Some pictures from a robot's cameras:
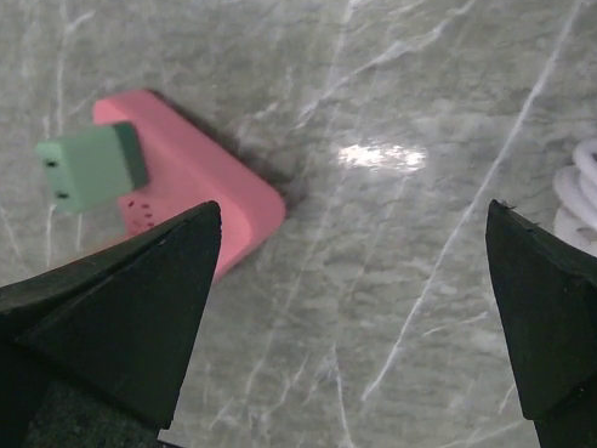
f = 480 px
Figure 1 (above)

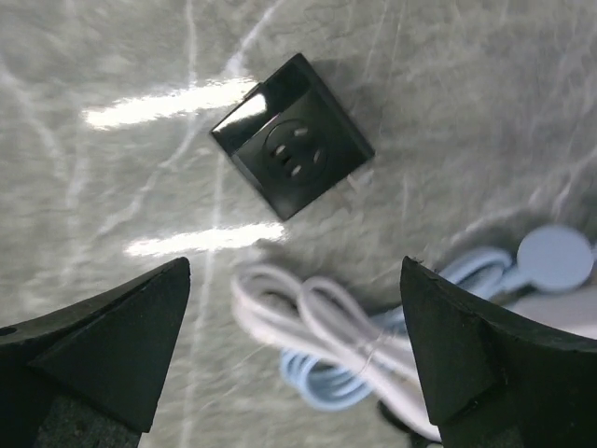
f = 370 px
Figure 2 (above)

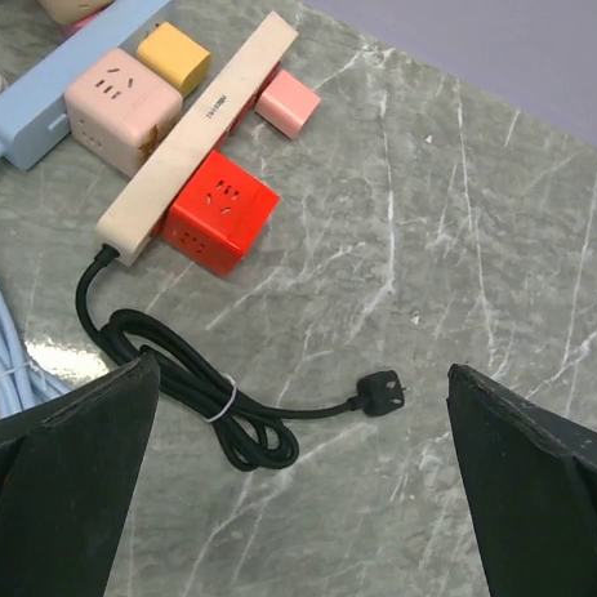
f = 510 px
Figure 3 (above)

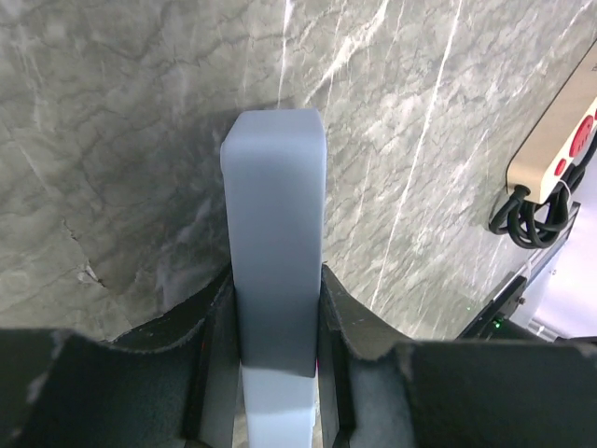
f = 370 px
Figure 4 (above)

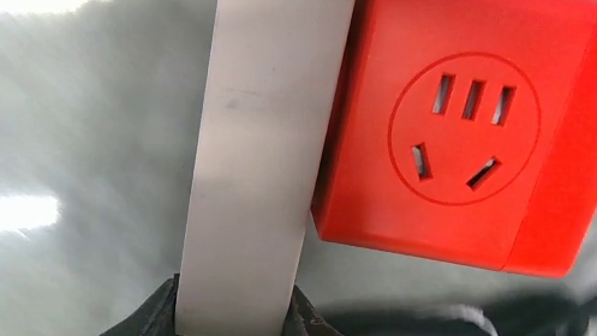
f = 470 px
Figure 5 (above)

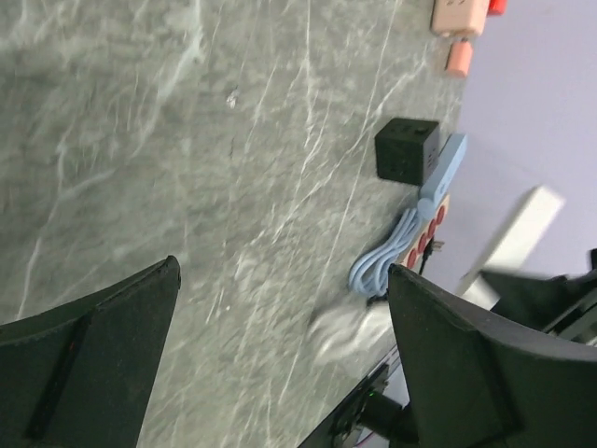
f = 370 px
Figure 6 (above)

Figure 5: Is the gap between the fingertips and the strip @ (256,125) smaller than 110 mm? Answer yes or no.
Yes

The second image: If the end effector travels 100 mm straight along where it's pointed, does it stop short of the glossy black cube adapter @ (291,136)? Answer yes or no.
No

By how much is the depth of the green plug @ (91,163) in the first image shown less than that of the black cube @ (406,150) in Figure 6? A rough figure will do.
165 mm

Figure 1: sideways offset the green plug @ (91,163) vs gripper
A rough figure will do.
Left by 143 mm

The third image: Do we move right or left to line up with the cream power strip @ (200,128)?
Left

